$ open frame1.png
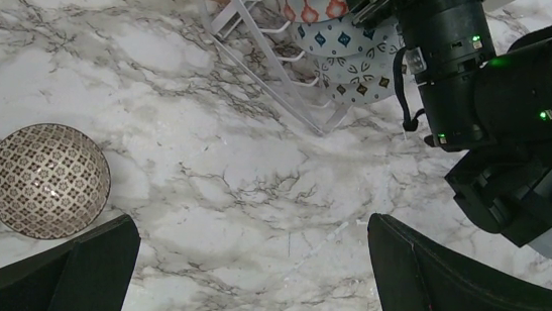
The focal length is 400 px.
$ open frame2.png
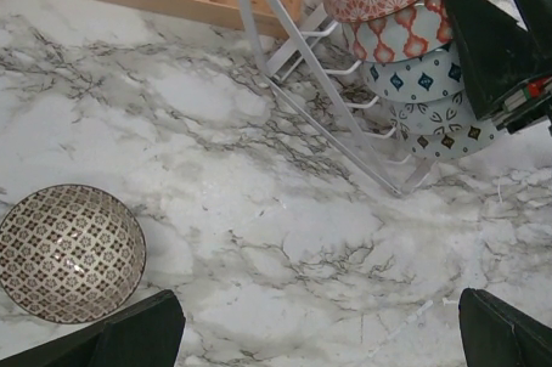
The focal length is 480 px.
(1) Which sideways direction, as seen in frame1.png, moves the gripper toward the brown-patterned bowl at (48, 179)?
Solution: Left
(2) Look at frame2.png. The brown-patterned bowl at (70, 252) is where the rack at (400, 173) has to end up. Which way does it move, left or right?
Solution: Left
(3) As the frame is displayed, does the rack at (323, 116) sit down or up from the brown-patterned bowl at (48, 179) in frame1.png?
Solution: Up
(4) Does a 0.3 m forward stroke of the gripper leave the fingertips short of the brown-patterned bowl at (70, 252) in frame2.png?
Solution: No
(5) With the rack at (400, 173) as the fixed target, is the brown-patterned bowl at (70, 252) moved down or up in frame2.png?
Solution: Up
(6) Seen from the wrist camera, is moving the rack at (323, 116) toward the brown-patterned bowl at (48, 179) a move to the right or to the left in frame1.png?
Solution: Left
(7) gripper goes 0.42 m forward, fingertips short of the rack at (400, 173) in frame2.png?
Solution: No
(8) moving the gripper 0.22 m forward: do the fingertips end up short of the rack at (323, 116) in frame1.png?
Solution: Yes
